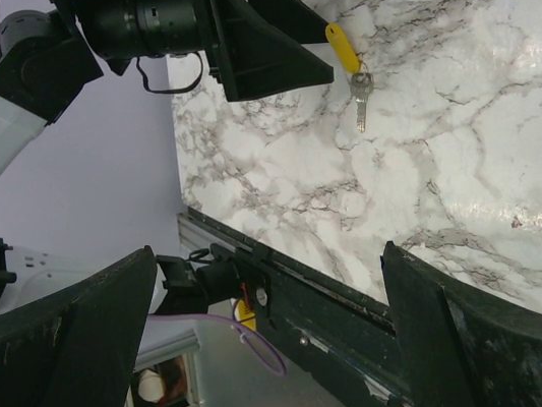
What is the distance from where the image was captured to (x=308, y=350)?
518mm

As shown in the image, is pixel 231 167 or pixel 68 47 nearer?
pixel 68 47

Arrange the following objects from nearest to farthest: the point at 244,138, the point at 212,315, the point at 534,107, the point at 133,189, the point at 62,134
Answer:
the point at 534,107, the point at 244,138, the point at 212,315, the point at 62,134, the point at 133,189

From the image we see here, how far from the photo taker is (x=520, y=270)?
0.873 feet

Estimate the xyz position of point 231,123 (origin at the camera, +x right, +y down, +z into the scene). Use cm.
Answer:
(-5.9, -12.0, 60.0)

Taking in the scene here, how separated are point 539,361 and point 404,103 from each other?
0.972 feet

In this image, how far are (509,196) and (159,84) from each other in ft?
2.381

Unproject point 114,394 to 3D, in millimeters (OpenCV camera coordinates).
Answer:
(-44, 53, 113)

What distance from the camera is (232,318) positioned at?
0.711 meters

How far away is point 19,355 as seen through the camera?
0.074 meters

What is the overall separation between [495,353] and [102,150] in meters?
0.830

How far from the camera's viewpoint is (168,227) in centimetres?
90.0

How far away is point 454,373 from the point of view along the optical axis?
0.284 feet

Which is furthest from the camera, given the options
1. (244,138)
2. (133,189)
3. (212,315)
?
(133,189)

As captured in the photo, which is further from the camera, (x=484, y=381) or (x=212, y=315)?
(x=212, y=315)

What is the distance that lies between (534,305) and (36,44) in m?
0.399

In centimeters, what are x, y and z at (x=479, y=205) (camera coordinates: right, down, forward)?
(15.1, 0.1, 28.3)

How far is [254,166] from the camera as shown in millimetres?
561

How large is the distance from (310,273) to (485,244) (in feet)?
0.790

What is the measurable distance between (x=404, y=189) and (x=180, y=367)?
8.317 ft

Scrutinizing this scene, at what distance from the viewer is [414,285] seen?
0.371 feet

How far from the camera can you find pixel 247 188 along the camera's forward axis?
1.938ft
